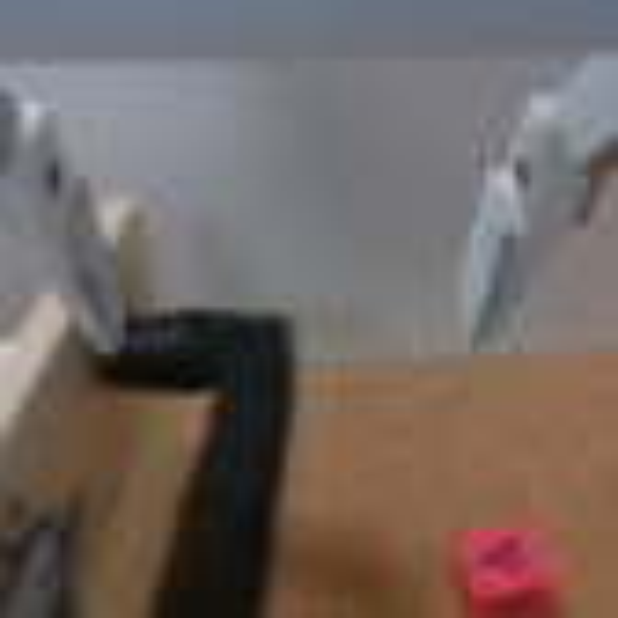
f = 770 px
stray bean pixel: No stray bean visible.
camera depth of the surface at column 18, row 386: 0.24 m.
